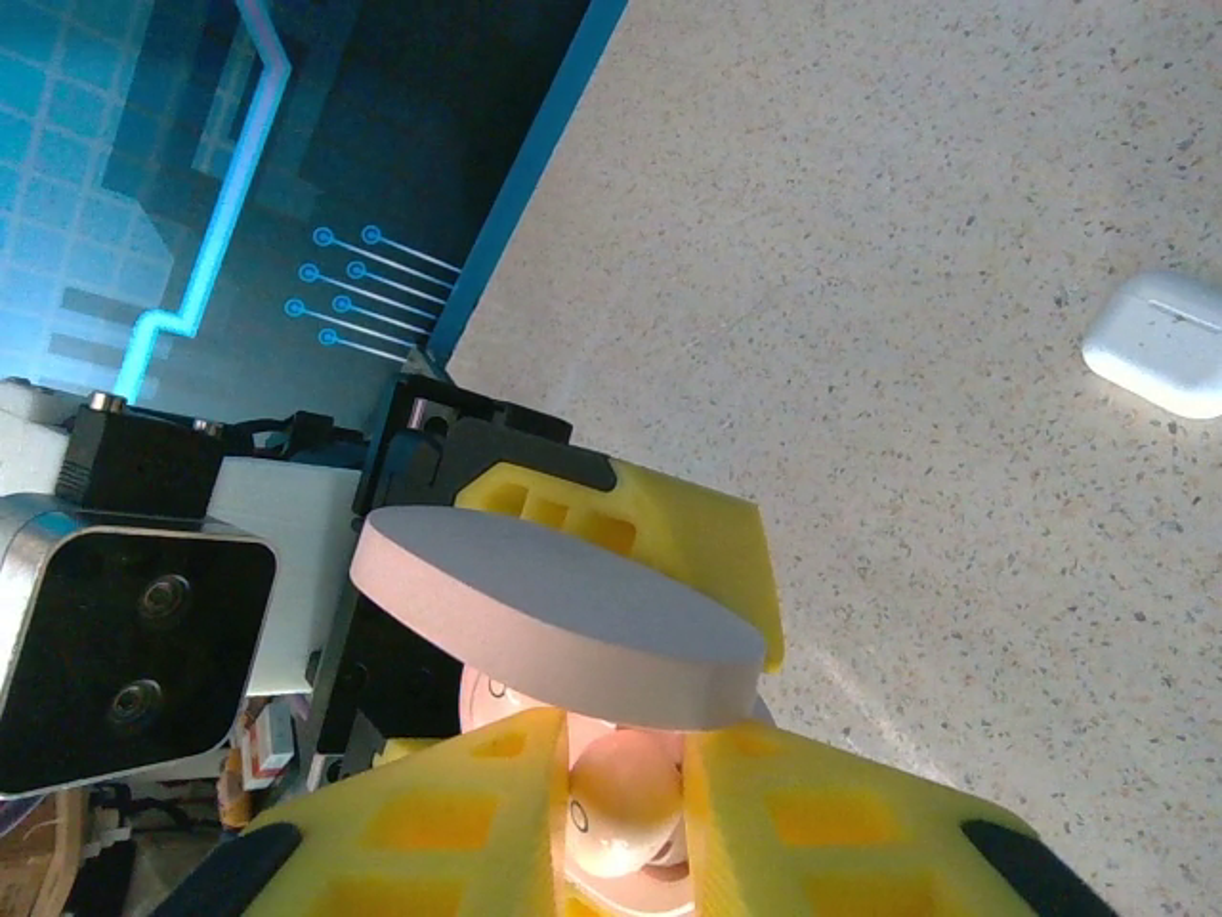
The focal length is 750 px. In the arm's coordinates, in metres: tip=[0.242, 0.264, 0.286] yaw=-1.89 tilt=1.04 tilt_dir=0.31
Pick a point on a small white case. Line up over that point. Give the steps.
Small white case: pixel (1152, 342)
Where the gripper would land: (625, 744)
Offset right in the picture ≈ 0.033 m
Offset up in the picture ≈ 0.133 m
Picture right, in the arm's axes = (cos(yaw), sin(yaw)) = (cos(-1.89), sin(-1.89)) = (-0.314, -0.949)
Picture up, in the arm's axes = (-sin(yaw), cos(yaw)) = (0.949, -0.314)
Move = offset right × picture right + offset up × picture up = 0.033 × (-0.314, -0.949) + 0.133 × (0.949, -0.314) = (0.116, -0.073) m
New position = tip + move = (0.242, 0.264) + (0.116, -0.073) = (0.358, 0.191) m
Length of the move = √(0.116² + (-0.073)²) = 0.137 m
Lined up before the move (within 0.02 m)? 0.137 ≥ 0.02, so no
